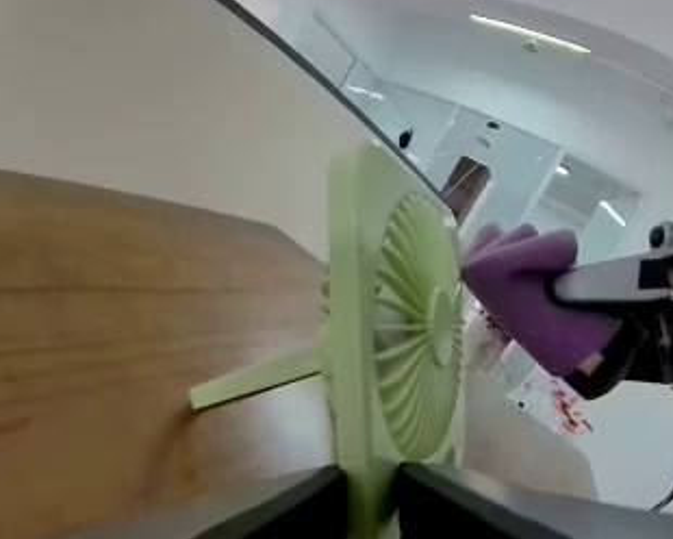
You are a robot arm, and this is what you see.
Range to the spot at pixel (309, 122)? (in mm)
About 542 millimeters.
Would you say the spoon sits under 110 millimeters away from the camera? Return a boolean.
This image doesn't seem to have a spoon in it.
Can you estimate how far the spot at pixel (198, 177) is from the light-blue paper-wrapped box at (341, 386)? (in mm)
No light-blue paper-wrapped box in view, so I can't say.
